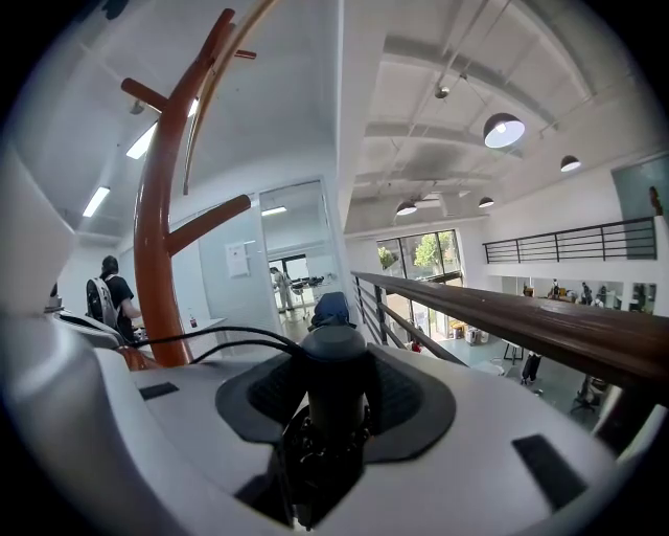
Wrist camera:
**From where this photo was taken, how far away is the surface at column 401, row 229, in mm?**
~5078 millimeters

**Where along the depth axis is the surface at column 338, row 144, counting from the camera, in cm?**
~124.8 centimeters

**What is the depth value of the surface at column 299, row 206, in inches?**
~92.3 inches

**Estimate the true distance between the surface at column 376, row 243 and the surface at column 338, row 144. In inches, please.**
~164.5 inches

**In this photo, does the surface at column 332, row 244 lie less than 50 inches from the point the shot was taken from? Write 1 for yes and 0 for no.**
0

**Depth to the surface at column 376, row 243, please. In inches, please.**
~204.4 inches

